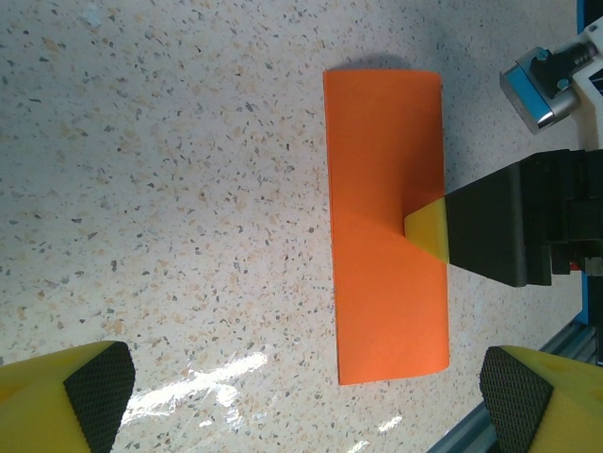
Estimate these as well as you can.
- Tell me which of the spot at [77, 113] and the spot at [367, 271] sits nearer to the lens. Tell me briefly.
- The spot at [77, 113] sits closer.
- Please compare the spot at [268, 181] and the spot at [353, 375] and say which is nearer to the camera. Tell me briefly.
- The spot at [268, 181], it seems.
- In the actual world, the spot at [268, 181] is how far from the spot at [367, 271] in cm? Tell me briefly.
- About 8.4 centimetres, straight-line.
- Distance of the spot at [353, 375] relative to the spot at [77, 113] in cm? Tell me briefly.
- Just about 20.1 centimetres.
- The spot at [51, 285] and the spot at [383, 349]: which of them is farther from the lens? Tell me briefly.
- the spot at [383, 349]
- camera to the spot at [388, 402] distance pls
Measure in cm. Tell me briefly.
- Estimated at 25.8 centimetres.
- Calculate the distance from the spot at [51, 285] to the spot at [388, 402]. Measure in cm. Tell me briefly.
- Around 22.3 centimetres, point to point.
